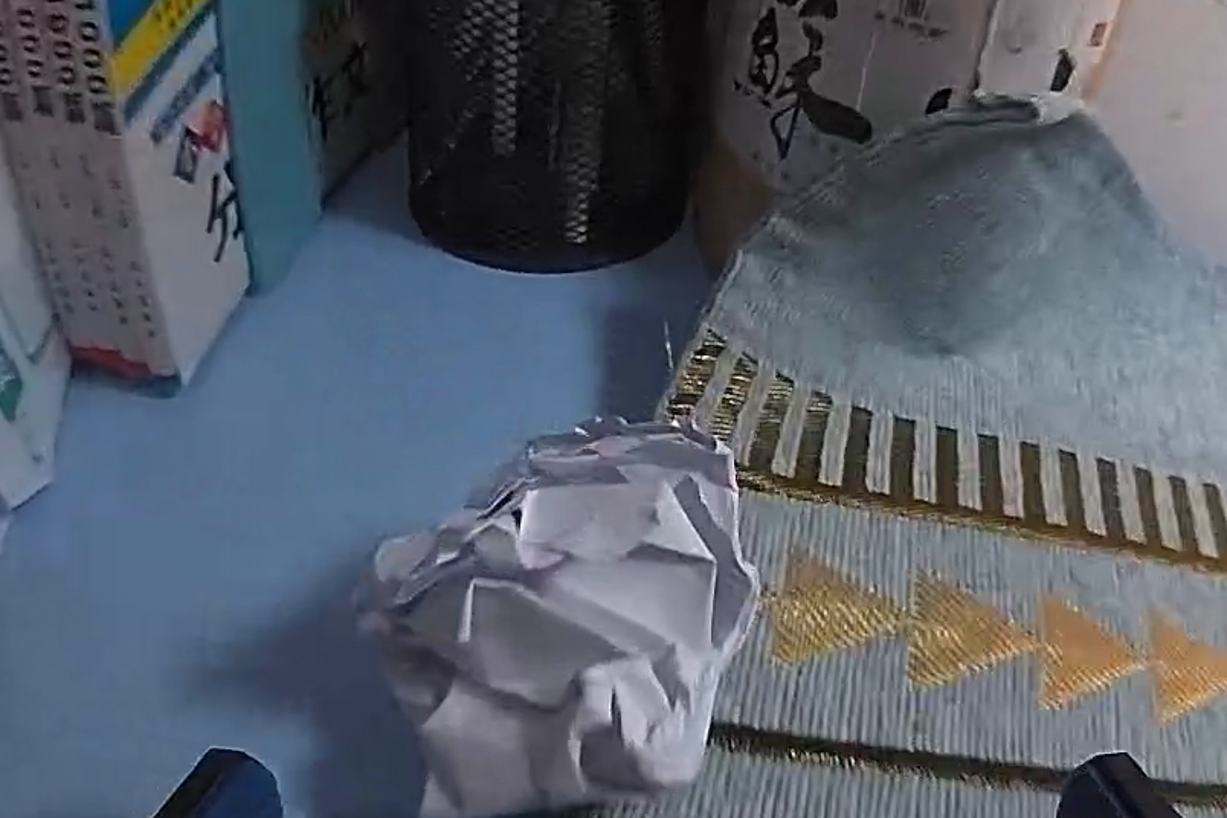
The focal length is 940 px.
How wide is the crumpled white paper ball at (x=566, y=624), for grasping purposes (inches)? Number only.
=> 2.1
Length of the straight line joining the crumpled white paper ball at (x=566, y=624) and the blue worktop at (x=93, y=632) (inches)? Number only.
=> 3.9
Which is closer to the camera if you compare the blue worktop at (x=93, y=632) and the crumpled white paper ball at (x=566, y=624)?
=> crumpled white paper ball
